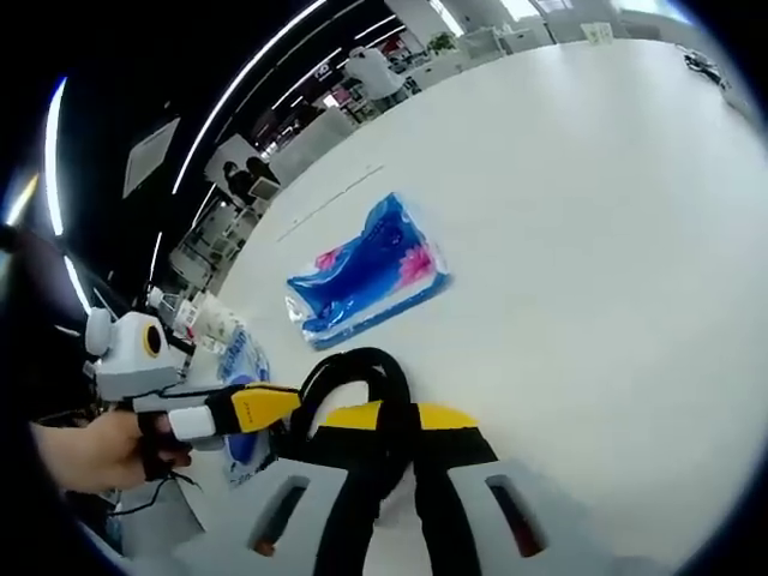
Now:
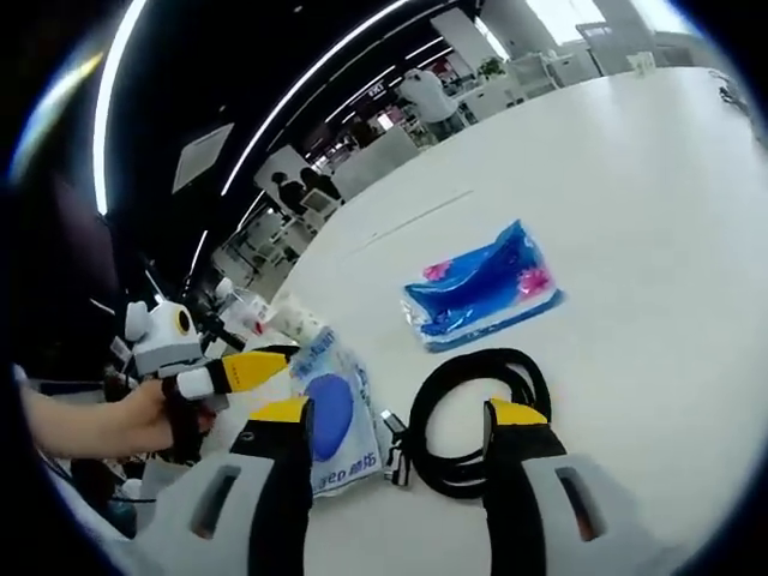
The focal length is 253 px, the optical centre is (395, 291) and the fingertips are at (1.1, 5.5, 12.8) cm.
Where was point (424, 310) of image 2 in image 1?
[307, 304]
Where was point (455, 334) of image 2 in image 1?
[335, 329]
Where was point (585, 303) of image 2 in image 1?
[475, 286]
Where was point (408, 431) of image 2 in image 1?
[289, 435]
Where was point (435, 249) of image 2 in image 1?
[341, 230]
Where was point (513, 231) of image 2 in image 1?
[387, 206]
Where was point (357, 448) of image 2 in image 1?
[261, 450]
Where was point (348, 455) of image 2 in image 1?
[257, 457]
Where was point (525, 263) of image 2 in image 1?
[408, 242]
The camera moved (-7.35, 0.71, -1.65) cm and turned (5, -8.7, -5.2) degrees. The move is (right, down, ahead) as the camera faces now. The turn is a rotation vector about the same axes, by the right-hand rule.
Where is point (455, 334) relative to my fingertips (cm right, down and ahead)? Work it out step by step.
Same point in image 1: (335, 329)
Lens distortion: small
With the camera's turn undone = (335, 329) rotated by (-5, 8.7, 5.2) degrees = (370, 347)
Shift in x = 370 − 455 = -85 px
Pixels from centre = 370 − 395 = -25 px
Depth = (focal length × move right − pixels from centre × move ahead) ÷ shift = (253 × (-7.35) − (-25) × (-1.65)) ÷ (-85) = (-1859.55 − 41.25) ÷ (-85) = -1900.8 ÷ (-85) = 22.4 cm
Right of the camera = (x − centre x) × depth ÷ focal length = (455 − 395) × 22.4 ÷ 253 = 5.3 cm
Down from the camera = (y − centre y) × depth ÷ focal length = (334 − 291) × 22.4 ÷ 253 = 3.8 cm
Offset = (right, down, depth) − fingertips = (5.3, 3.8, 22.4) − (1.1, 5.5, 12.8) = (4.2, -1.7, 9.6) cm
Is that point where the fingertips would close? no
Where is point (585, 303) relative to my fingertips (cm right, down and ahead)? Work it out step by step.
Same point in image 1: (475, 286)
Lens distortion: too large to triangulate
Estimated depth ≈ 15.1 cm
Right of the camera ≈ 14.2 cm
Down from the camera ≈ 0.8 cm
Offset = (right, down, depth) − fingertips = (14.2, 0.8, 15.1) − (1.1, 5.5, 12.8) = (13.1, -4.7, 2.3) cm
Is that point where the fingertips would close? no
